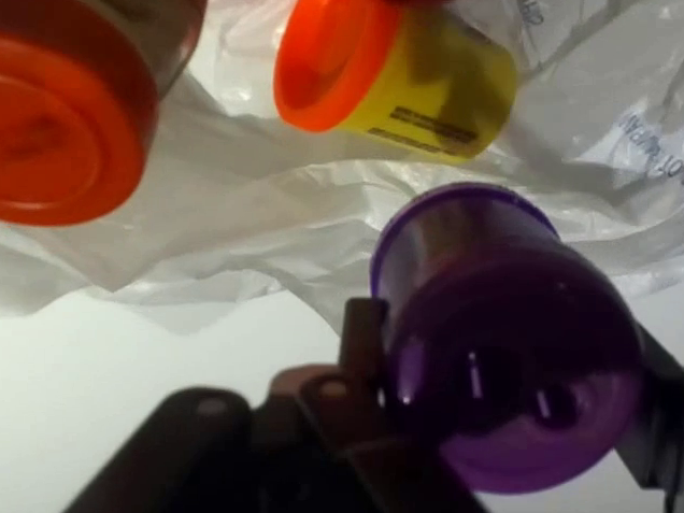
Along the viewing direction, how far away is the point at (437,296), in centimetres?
13.4 centimetres
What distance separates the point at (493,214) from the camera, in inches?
6.2 inches
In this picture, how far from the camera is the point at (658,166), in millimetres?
225 millimetres
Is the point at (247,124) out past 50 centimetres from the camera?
nope
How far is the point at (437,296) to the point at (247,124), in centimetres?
13.9 centimetres
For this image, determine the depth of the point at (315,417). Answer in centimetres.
11.8 centimetres
